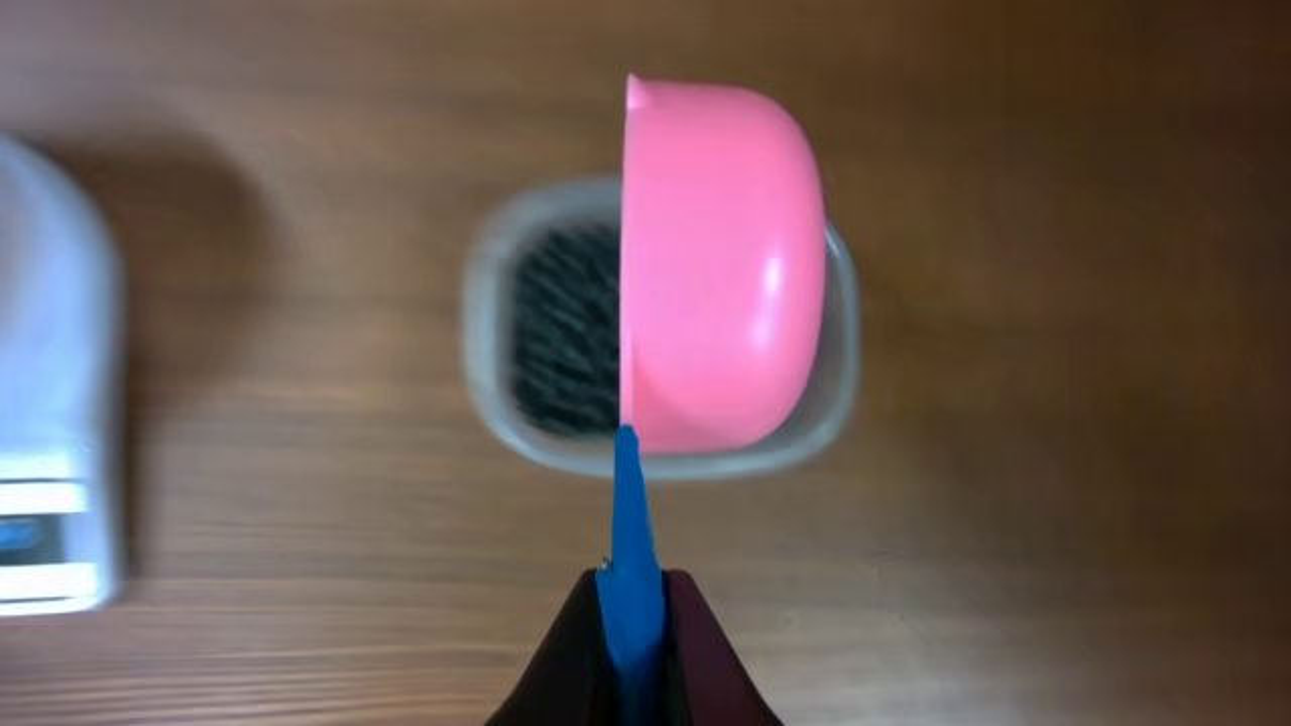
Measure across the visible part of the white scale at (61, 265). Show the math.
Actual span ~ 19.8 cm
Opposite edges: (62, 172), (62, 612)
Span in the image = 612 - 172 = 440 px
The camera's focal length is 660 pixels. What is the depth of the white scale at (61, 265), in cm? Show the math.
Distance from the camera = focal length * actual span / span in the image = 660 * 19.8 / 440 = 29.7 cm
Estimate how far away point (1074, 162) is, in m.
0.376
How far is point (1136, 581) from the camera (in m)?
0.380
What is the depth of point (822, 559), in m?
0.353
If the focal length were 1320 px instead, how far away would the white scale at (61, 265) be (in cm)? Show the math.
Distance from the camera = focal length * actual span / span in the image = 1320 * 19.8 / 440 = 59.4 cm
